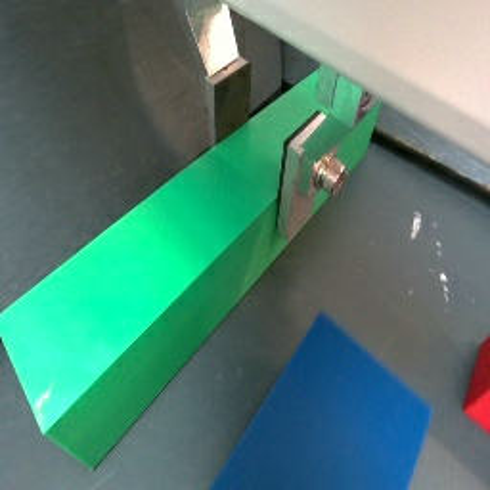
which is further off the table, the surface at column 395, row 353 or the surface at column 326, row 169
the surface at column 326, row 169
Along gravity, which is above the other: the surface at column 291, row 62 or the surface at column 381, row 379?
the surface at column 381, row 379
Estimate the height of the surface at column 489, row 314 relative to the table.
0 mm
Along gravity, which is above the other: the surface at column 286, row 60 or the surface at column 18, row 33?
the surface at column 18, row 33
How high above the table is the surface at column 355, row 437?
37 mm
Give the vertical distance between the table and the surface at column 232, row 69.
55 mm
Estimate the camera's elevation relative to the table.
121 mm
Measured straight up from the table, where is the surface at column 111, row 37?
57 mm
